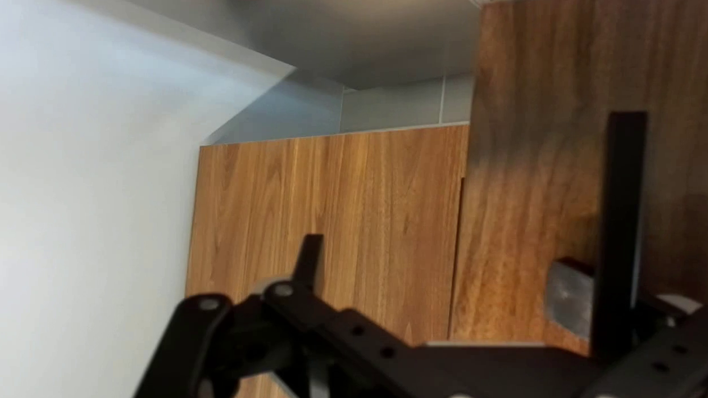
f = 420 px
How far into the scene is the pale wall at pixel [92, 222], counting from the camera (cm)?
I'd estimate 64.6 centimeters.
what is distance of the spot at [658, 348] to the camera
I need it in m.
It's roughly 0.085 meters from the lens.
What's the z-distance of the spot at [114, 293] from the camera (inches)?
I'd say 26.5 inches.
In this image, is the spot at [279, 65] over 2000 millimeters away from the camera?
No
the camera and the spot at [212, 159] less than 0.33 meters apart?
No
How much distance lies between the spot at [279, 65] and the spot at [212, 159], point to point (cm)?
roughly 27.5 centimeters
